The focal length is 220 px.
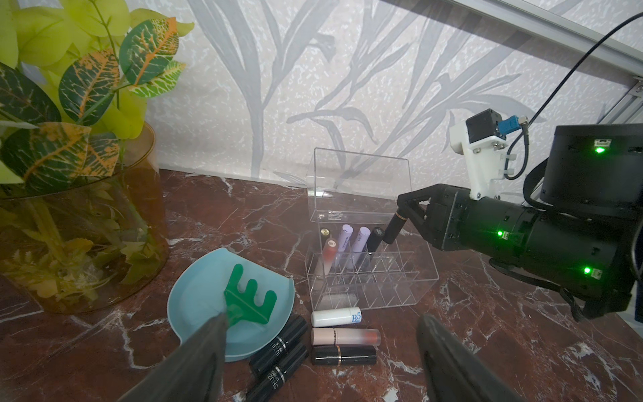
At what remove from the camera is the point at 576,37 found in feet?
1.338

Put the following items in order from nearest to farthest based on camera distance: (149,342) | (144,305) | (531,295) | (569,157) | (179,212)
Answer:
(569,157)
(149,342)
(144,305)
(179,212)
(531,295)

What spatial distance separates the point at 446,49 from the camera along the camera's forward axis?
1.415 ft

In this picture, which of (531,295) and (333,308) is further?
(531,295)

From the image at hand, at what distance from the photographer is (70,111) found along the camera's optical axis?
20.0cm

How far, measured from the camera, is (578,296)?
0.182 meters

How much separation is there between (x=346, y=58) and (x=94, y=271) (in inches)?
18.51

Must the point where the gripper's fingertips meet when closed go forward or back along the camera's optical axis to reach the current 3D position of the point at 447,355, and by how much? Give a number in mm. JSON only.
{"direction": "back", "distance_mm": 24}

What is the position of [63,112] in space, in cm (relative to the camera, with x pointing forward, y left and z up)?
(19.9, 22.8, 7.3)

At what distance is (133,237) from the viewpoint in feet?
0.851

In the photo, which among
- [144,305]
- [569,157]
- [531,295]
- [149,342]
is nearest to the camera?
[569,157]

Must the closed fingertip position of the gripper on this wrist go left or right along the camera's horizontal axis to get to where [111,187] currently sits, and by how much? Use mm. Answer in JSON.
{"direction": "left", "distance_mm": 187}

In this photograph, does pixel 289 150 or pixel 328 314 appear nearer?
pixel 328 314

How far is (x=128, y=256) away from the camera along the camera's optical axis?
0.268 meters

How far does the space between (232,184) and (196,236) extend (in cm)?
14.2

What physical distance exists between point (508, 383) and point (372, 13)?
56.8 centimetres

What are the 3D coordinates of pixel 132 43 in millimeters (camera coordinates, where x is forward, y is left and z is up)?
(185, 154, 121)

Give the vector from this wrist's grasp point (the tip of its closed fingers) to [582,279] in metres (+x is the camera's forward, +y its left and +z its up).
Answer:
(0.077, -0.201, -0.007)

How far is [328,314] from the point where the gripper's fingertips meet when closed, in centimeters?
22.8

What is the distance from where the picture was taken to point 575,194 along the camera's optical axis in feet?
0.553

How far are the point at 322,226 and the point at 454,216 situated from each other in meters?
0.170

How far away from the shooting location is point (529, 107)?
1.716 ft

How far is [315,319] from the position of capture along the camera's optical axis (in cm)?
29.5

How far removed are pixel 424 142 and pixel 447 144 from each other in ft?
0.204

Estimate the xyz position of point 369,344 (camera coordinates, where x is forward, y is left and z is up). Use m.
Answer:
(0.292, -0.064, -0.176)

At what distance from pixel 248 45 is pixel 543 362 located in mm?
677

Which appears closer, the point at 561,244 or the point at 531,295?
the point at 561,244
